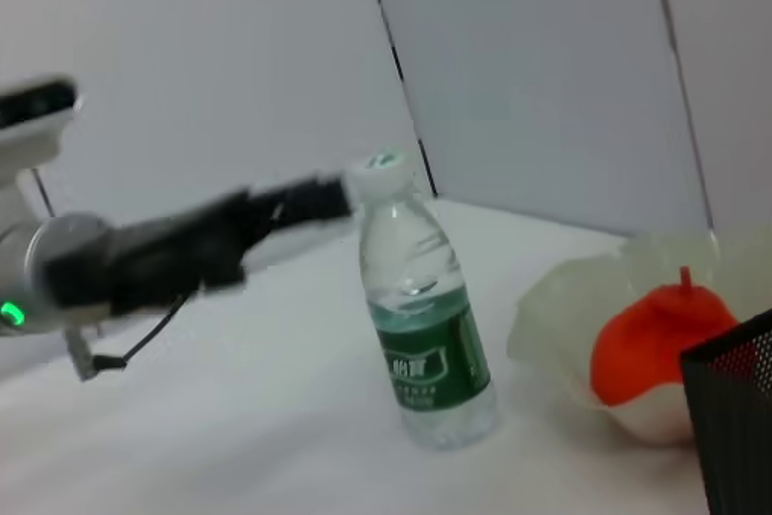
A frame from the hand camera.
Q: width of the bottle in cm?
A: 5.8 cm
Q: Tell me how long the bottle is, end to end. [cm]
A: 18.3 cm
